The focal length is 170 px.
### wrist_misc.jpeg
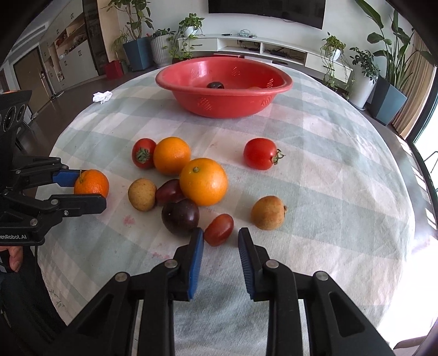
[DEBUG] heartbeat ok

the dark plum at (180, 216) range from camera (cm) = 11.6
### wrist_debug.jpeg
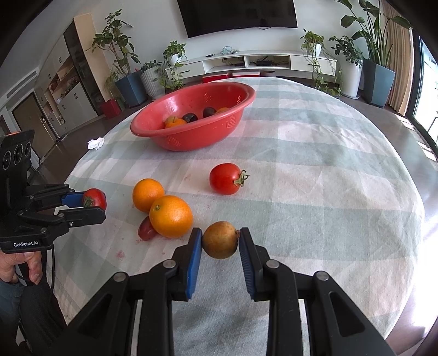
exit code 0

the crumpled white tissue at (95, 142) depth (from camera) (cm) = 32.4
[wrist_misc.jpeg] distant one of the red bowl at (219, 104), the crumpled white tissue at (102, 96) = crumpled white tissue
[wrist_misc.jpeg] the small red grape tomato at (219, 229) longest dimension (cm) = 2.7
